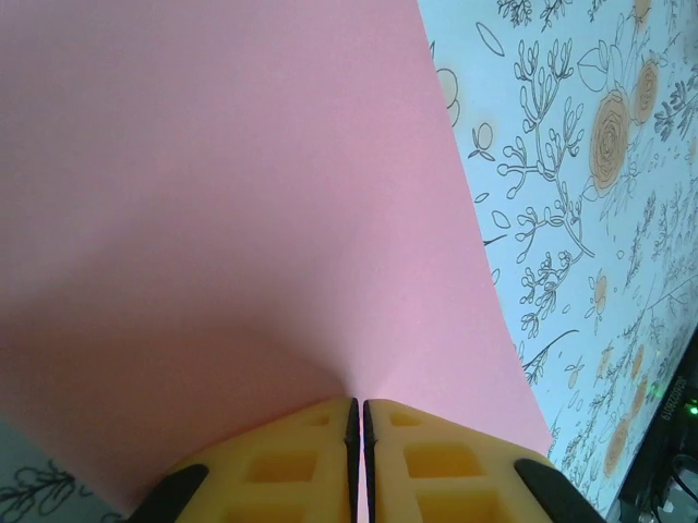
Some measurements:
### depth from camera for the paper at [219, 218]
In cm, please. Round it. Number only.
7

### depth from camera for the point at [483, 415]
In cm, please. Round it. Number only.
14

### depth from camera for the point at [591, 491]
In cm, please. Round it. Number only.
25

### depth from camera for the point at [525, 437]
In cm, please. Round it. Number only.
16

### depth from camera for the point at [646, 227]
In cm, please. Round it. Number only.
22

